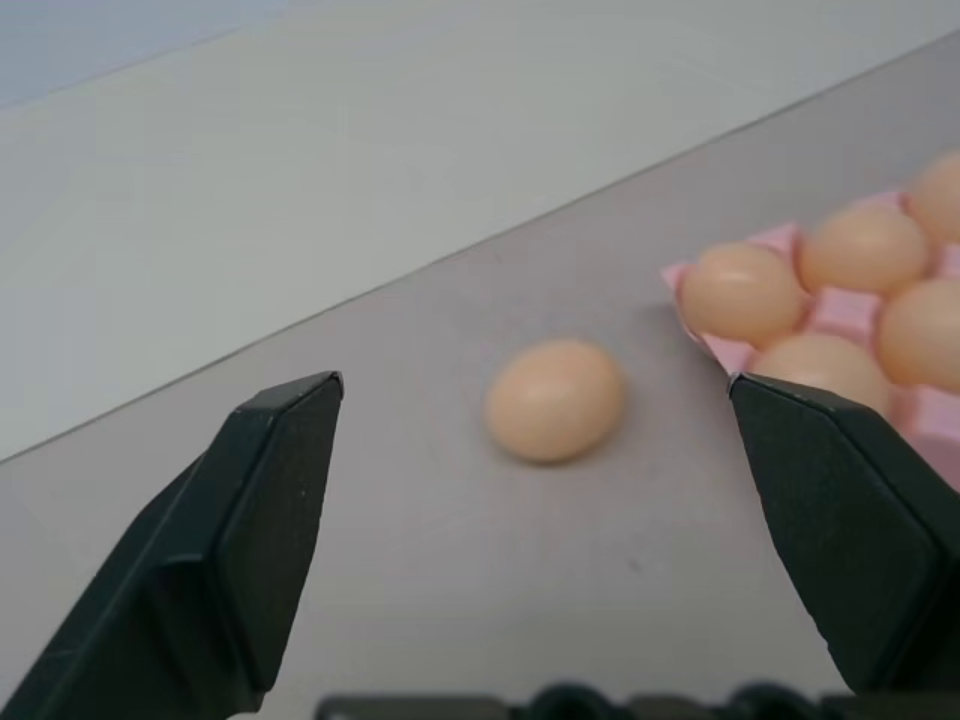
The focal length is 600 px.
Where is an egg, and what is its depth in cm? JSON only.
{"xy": [558, 398], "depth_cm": 18.8}
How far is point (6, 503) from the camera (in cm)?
23.1
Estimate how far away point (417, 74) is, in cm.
41.5
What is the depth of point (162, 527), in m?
0.062
